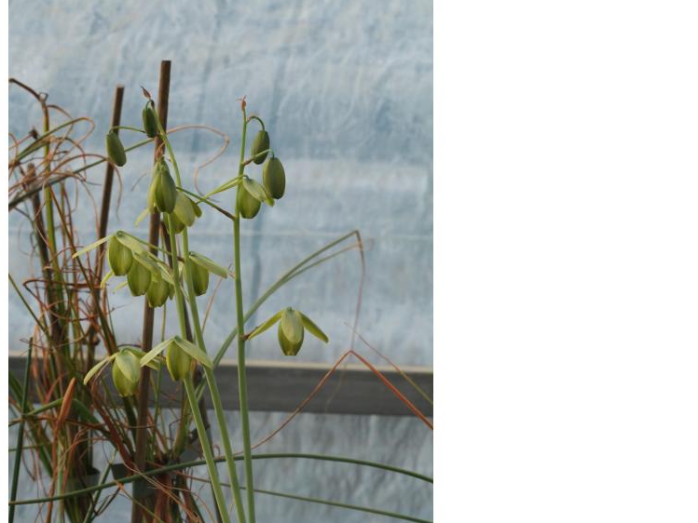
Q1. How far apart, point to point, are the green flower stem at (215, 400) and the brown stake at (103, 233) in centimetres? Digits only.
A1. 19

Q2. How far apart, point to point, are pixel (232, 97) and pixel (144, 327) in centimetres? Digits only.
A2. 22

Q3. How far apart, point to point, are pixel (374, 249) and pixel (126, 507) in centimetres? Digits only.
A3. 32

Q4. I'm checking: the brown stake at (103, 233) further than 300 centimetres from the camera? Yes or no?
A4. no

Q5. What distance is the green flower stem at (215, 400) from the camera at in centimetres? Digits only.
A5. 125

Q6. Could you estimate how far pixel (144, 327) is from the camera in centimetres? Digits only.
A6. 129

